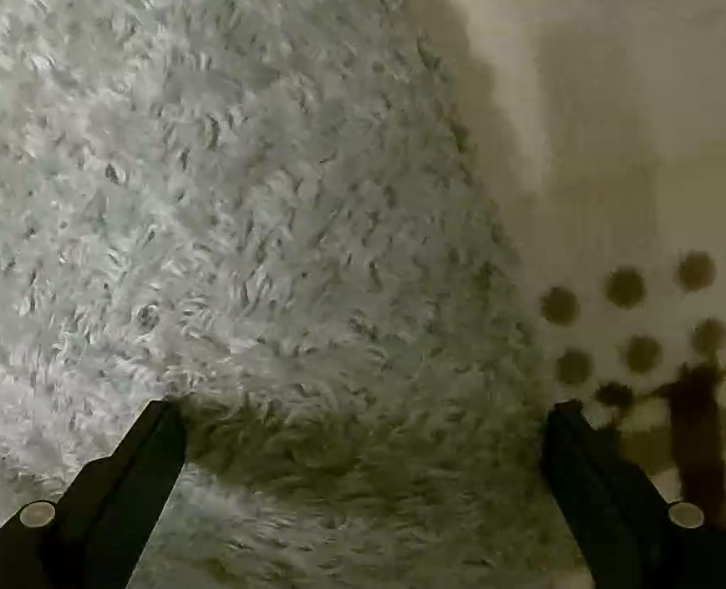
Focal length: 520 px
How far back from the lens is the spot at pixel (543, 171)?

5.8 inches

How far back from the lens is the spot at pixel (563, 333)?

5.9 inches

How far back from the lens is the spot at pixel (571, 388)?

6.0 inches

How far back from the lens is the spot at pixel (641, 252)?

5.5 inches

How far back from the lens is the spot at pixel (598, 158)?

5.6 inches

